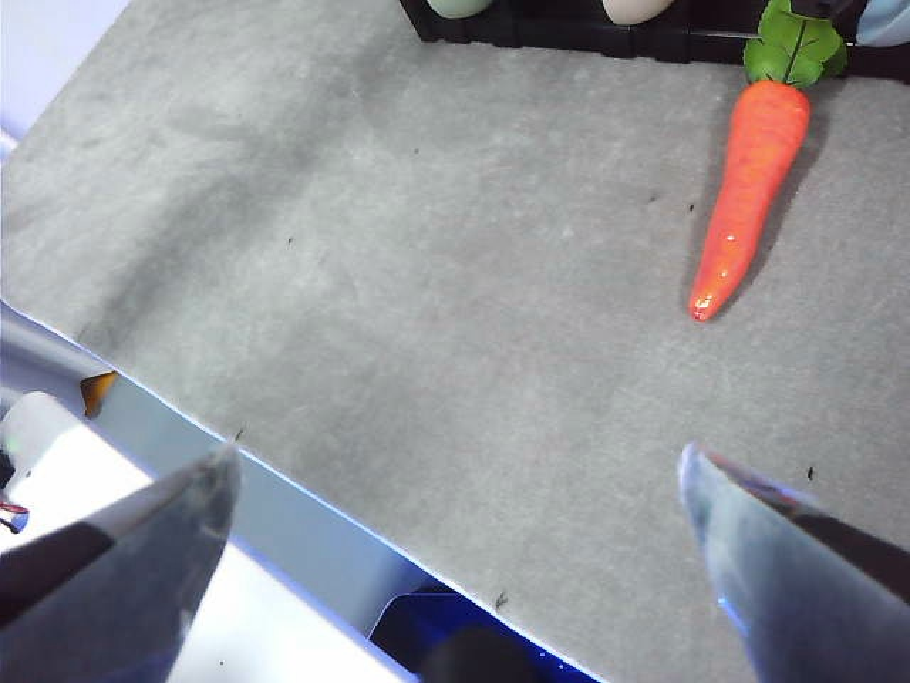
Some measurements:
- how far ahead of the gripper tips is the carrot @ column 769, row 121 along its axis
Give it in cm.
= 25.0
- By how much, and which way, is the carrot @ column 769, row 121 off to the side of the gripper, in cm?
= 16.4 to the right
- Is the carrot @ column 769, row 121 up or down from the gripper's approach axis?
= up
